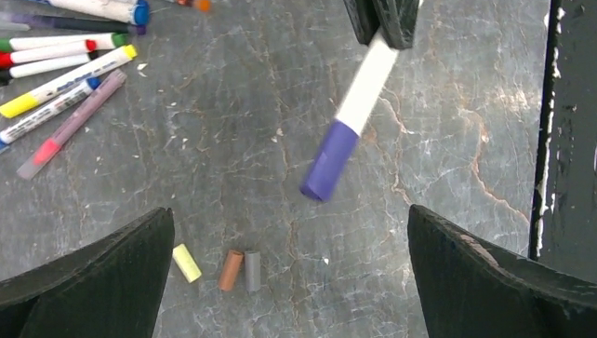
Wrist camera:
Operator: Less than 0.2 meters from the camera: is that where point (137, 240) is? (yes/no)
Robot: Yes.
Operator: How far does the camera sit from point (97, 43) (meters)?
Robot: 0.323 meters.
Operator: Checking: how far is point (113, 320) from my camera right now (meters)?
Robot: 0.098 meters.
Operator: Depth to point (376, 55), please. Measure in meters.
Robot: 0.161 meters.
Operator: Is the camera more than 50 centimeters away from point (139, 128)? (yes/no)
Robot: No.
